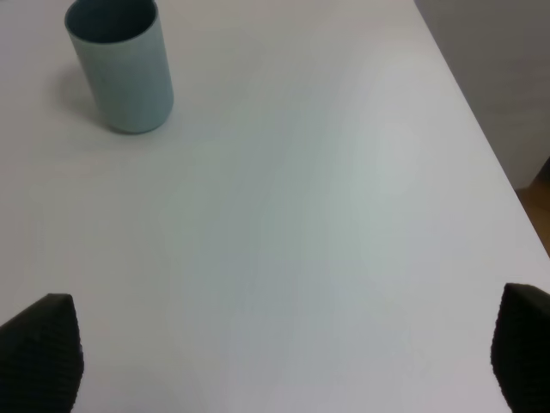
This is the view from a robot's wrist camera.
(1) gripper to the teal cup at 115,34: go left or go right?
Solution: Left
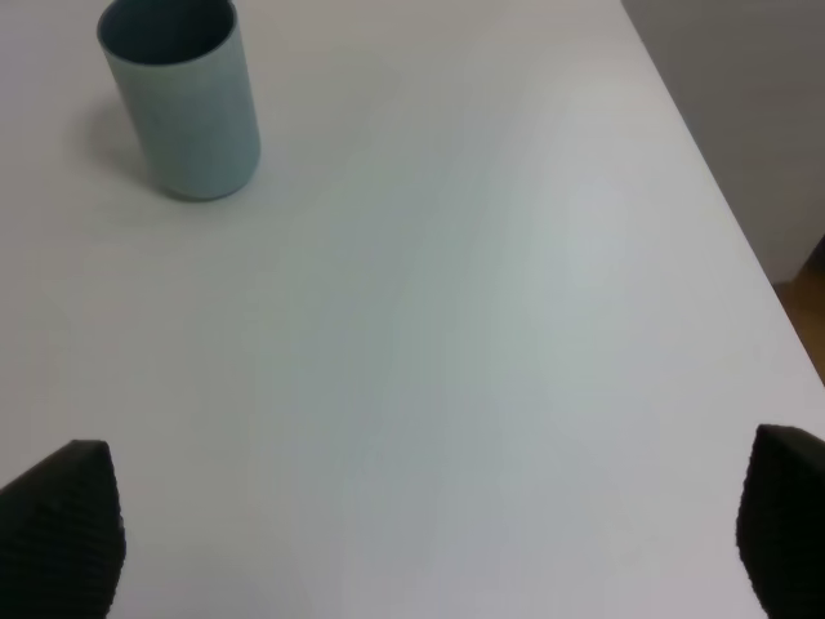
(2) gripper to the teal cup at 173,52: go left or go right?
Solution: Left
